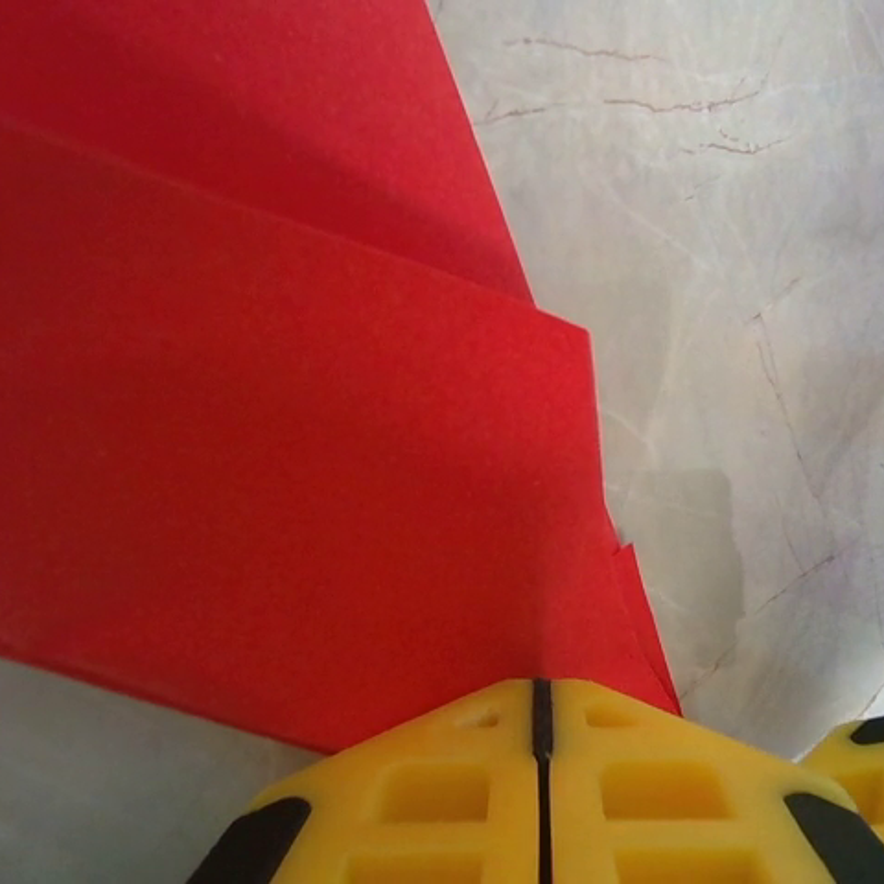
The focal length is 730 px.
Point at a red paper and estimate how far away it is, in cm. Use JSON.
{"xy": [279, 470], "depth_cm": 6.4}
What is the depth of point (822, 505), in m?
0.135
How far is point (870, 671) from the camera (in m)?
0.167
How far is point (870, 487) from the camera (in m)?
0.146
